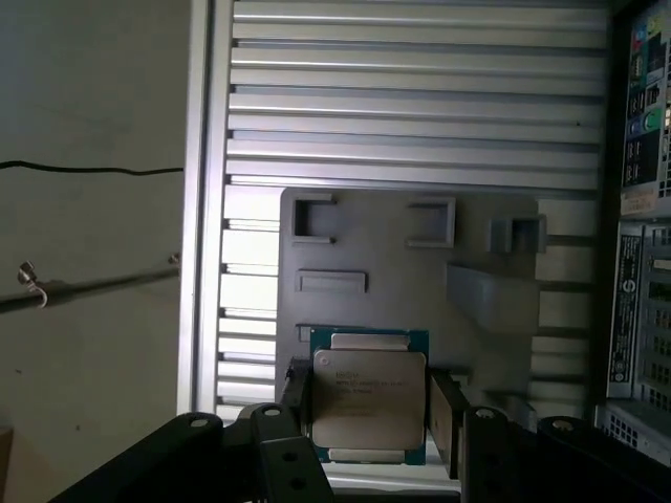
Which of these two is further from the camera: the spot at pixel column 233, row 334, the chip at column 369, row 405?
The spot at pixel column 233, row 334 is the farther one.
Is the spot at pixel column 257, row 424 further back in the scene than the spot at pixel column 59, row 247?
No
Can you measure the spot at pixel column 233, row 334 to the chip at column 369, row 405, in m?
It comes to 0.24 metres.
does the spot at pixel column 112, row 321 sit further than 0.96 metres away from the lens
Yes
From the camera, how far is the spot at pixel column 41, row 95, in m?
Depth: 1.24 metres.
What distance separates the spot at pixel column 59, row 247 from the spot at pixel column 112, row 321, in m?
Looks like 0.28 metres.
How much distance separates the camera from the spot at pixel column 501, row 447, in m?
Roughly 0.09 metres.
0.5 metres — is the spot at pixel column 173, row 330 closer than that to the camera?
No
